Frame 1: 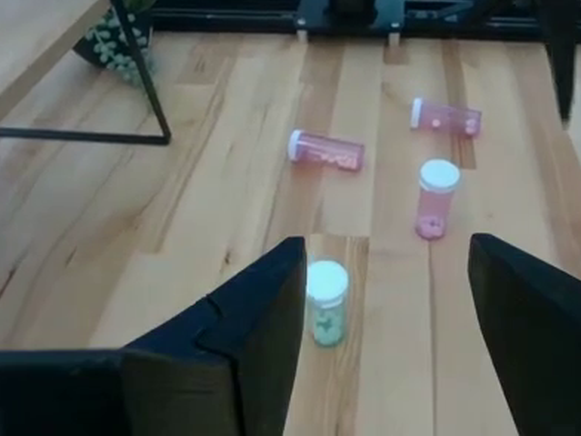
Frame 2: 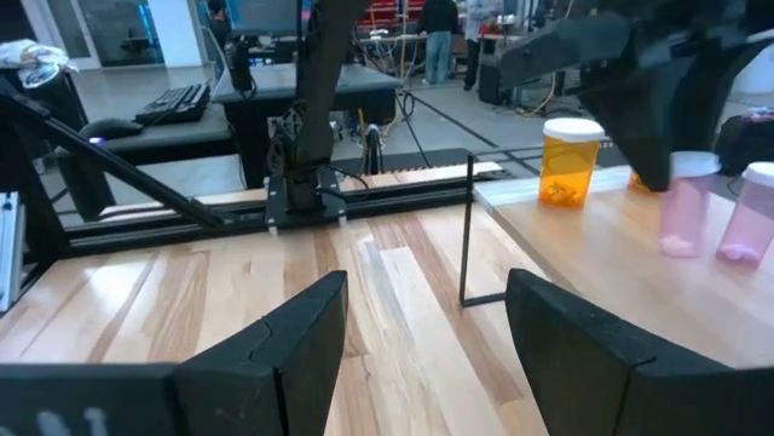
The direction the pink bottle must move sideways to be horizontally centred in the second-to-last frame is left.
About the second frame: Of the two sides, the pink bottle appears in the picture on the right.
